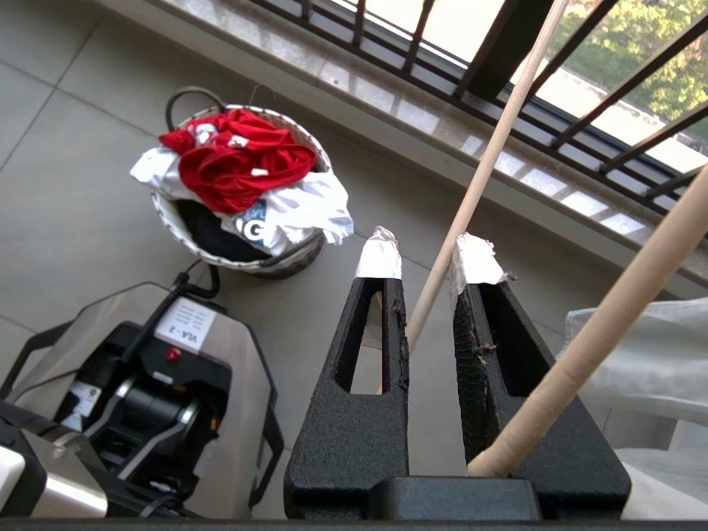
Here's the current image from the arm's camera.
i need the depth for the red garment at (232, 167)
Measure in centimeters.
95.0 cm

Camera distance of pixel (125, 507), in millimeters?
394 mm

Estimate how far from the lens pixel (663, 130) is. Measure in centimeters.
88.8 cm

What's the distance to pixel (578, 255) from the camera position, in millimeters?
1360 mm

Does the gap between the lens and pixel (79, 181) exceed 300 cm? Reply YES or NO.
NO

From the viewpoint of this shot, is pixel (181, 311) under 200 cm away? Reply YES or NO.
YES

